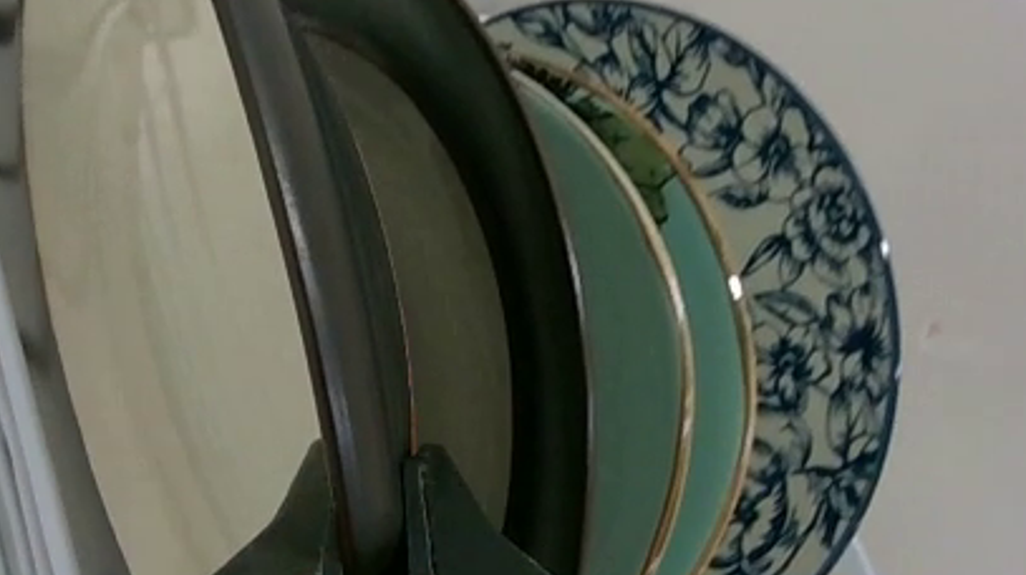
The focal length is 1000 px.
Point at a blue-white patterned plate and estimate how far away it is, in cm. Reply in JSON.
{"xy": [795, 215], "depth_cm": 27.5}
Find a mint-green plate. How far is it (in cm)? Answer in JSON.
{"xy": [634, 311], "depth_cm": 23.4}
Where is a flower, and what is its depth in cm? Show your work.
Position in the image: (795, 366)
Endpoints: (791, 329), (791, 412)
Span in the image = 412 - 329 = 83 px
Real span ≈ 2.4 cm
Depth = focal length × real span / span in the image = 1000 × 2.4 / 83 = 28.9 cm
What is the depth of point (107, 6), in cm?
17.8
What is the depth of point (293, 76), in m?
0.10
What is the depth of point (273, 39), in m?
0.10
